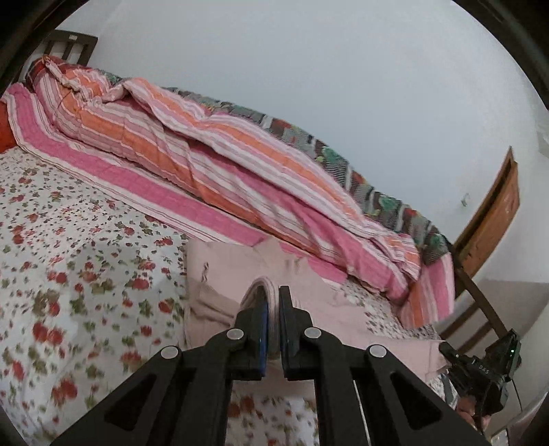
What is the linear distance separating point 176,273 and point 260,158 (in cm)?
28.4

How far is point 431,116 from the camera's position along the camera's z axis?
56.6cm

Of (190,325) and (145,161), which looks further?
(145,161)

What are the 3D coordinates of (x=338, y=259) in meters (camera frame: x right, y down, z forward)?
(0.183, 0.059, 0.554)

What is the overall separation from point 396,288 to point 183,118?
2.643 feet

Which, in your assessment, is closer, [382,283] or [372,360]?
[372,360]

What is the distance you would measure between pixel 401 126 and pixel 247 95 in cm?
56.2

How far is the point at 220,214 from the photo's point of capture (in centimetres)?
46.6

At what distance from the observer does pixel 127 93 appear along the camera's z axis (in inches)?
12.72

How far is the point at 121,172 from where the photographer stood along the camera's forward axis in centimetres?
36.0

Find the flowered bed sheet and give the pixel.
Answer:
[86,261]

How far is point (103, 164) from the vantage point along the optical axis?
1.103 feet

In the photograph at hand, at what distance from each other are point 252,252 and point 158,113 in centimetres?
36.4

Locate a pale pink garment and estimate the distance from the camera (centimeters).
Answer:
(233, 274), 34.4 centimeters

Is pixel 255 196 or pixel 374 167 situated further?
pixel 374 167

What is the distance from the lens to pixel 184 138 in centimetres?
38.3

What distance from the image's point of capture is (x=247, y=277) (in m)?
0.361

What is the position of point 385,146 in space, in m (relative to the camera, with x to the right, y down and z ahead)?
(0.415, -0.332, 0.633)

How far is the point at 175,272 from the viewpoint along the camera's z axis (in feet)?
0.964
